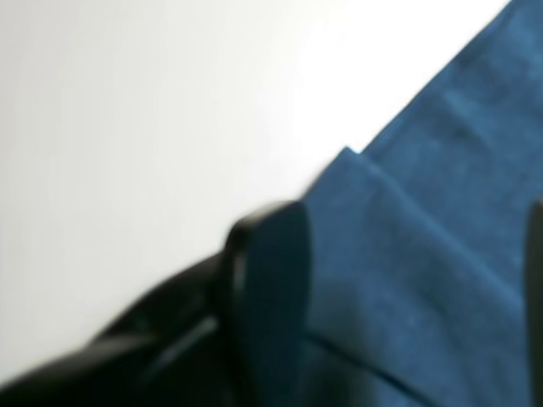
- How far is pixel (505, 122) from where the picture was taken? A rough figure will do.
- 20 centimeters
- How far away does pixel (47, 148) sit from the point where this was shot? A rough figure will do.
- 21 centimeters
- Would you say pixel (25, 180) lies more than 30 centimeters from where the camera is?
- No
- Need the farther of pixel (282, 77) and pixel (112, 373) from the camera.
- Pixel (282, 77)
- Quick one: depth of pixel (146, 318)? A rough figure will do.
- 9 centimeters
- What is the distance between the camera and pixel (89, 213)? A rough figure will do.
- 20 centimeters
